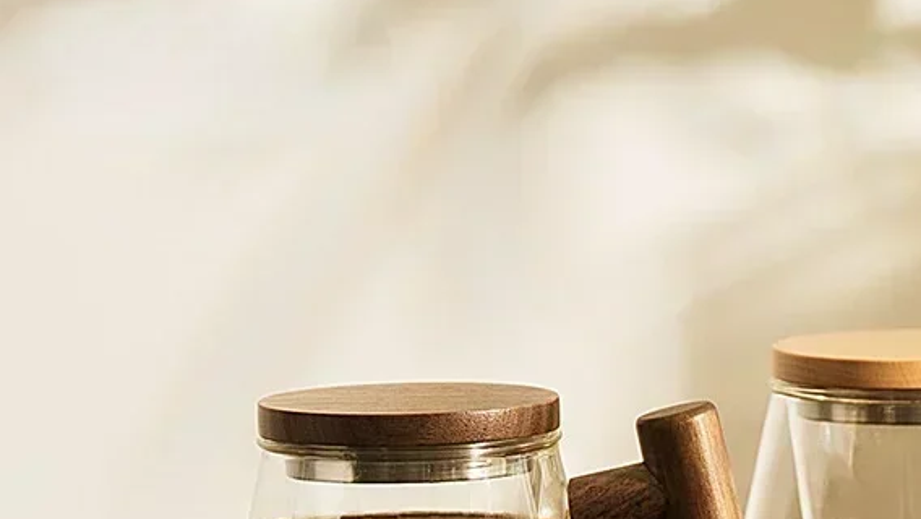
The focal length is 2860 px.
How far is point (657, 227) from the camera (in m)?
0.903
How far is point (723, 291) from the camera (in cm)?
90.7
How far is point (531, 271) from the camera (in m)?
0.900
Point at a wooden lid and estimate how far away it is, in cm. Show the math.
Location: (406, 416)
Endpoints: (257, 419), (558, 412)
Span in pixels = √((558 − 257)² + (419 − 412)²) = 301 px
Physical span ≈ 7.5 cm
Depth = focal length × physical span ÷ span in pixels = 2860 × 7.5 ÷ 301 = 71.3 cm
